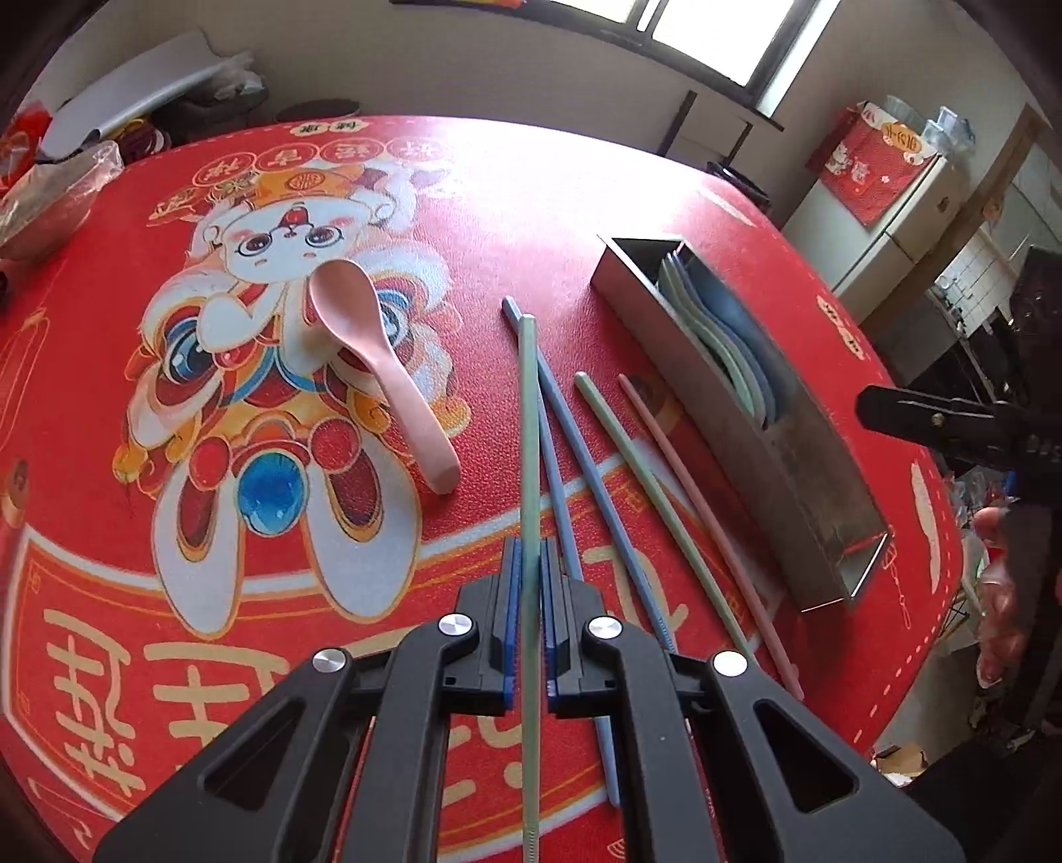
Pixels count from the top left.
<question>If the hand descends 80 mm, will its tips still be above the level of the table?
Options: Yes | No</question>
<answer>No</answer>
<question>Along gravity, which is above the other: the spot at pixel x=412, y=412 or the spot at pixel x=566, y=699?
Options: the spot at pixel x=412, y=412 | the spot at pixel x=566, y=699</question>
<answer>the spot at pixel x=566, y=699</answer>
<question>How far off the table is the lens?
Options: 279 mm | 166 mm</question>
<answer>166 mm</answer>
